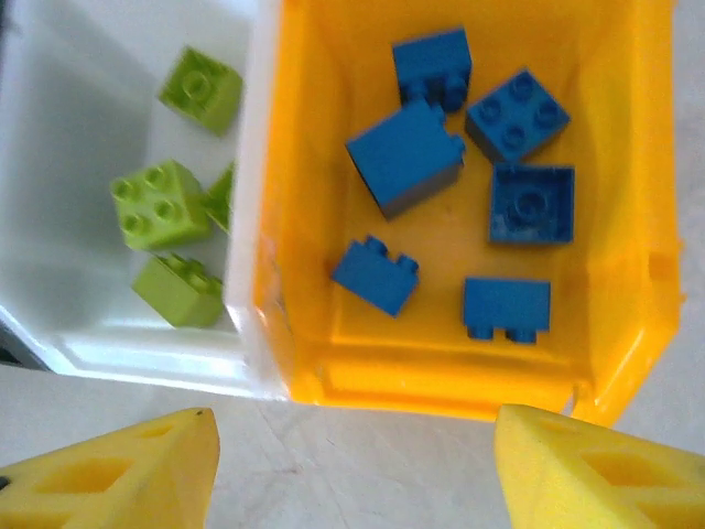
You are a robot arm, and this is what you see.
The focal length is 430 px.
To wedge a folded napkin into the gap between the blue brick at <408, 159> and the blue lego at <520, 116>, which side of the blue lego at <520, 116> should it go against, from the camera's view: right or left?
left
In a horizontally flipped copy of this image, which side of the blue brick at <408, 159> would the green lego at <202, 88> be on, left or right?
right
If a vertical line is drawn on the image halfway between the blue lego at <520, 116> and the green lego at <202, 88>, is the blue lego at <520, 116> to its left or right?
right
